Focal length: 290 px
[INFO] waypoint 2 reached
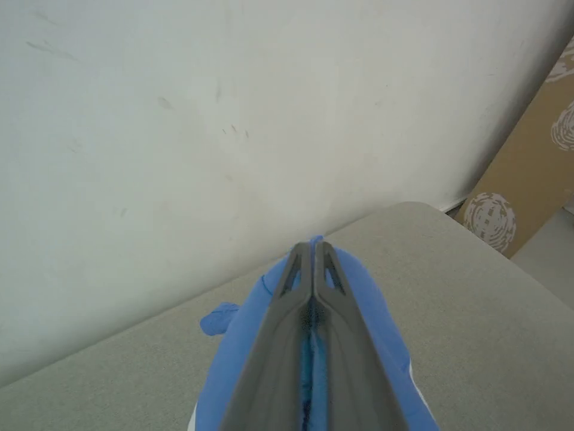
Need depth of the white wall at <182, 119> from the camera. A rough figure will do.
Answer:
around 36cm
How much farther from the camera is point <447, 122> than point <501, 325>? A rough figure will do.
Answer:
around 18cm
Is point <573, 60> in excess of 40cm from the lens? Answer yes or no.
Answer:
yes
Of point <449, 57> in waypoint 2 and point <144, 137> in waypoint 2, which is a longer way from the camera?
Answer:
point <449, 57> in waypoint 2
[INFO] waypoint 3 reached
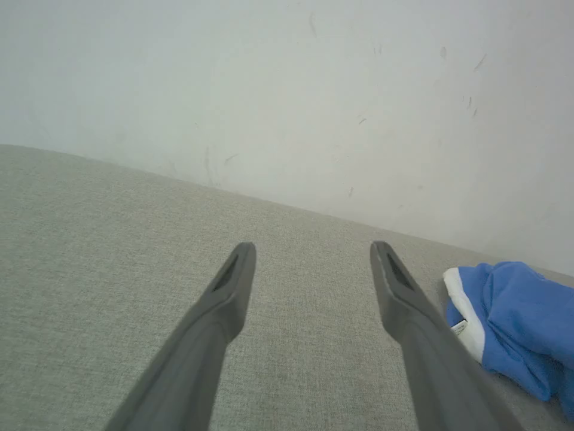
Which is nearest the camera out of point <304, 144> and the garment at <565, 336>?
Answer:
the garment at <565, 336>
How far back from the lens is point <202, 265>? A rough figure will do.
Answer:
around 26cm
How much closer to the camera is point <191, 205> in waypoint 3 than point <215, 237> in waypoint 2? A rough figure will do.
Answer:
17cm
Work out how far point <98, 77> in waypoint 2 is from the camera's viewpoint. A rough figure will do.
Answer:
around 29cm
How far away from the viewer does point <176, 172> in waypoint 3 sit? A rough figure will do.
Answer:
around 56cm
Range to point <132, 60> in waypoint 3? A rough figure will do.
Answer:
around 46cm
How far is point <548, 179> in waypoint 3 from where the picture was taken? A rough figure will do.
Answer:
around 52cm
